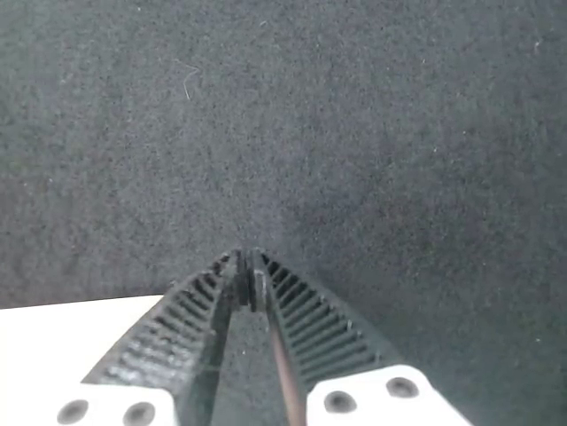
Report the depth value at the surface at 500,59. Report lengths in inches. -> Estimated at 5.6 in.
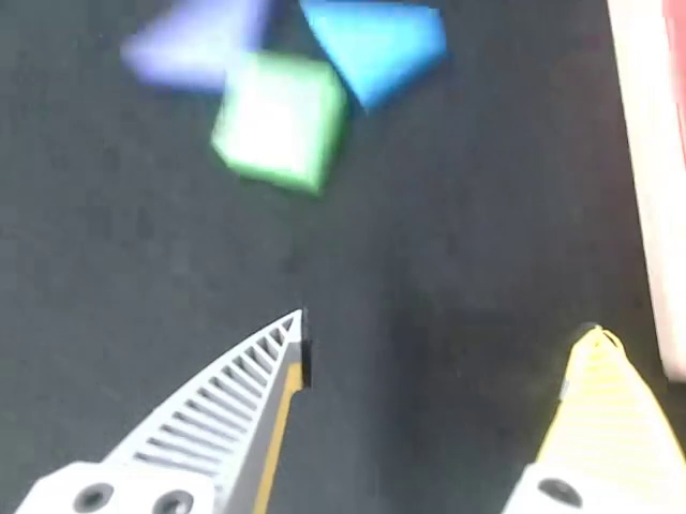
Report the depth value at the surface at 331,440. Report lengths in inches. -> Estimated at 5.9 in.
